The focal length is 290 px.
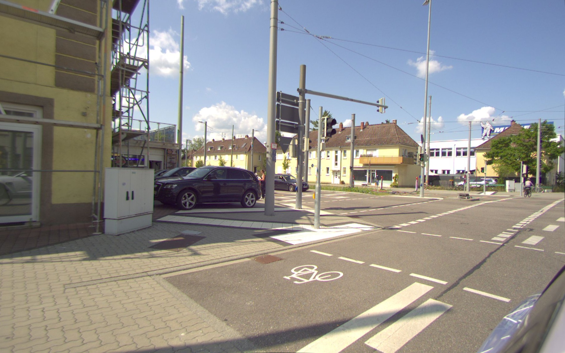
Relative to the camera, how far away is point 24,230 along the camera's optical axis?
6.20m

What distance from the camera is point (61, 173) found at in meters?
6.94

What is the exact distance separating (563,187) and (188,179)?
49.4 m

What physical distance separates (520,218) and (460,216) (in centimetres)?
202

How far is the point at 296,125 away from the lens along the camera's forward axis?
43.6 ft

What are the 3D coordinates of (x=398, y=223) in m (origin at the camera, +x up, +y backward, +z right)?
(-1.65, -9.96, 4.09)

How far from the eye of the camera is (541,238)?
24.1ft

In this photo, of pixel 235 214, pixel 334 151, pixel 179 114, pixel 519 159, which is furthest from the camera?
pixel 334 151

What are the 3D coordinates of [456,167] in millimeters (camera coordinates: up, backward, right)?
(1210, -69049, 42093)

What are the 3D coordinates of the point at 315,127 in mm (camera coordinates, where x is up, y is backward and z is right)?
(10797, -72509, 9097)

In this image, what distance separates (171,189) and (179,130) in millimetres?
9852

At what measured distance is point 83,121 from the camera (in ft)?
23.6

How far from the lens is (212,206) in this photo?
11717mm

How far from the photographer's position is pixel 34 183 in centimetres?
665

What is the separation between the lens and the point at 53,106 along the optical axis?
22.4 ft

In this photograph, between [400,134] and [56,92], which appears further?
[400,134]

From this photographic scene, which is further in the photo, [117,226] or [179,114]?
[179,114]

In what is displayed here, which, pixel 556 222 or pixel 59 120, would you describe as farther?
pixel 556 222

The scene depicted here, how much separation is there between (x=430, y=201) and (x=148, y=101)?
1580 centimetres

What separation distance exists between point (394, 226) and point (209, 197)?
657 centimetres

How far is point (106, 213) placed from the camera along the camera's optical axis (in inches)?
251

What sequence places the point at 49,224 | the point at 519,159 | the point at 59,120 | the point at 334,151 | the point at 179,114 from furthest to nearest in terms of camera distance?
the point at 334,151 > the point at 519,159 > the point at 179,114 > the point at 49,224 > the point at 59,120

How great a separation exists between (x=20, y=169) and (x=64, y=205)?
1721mm
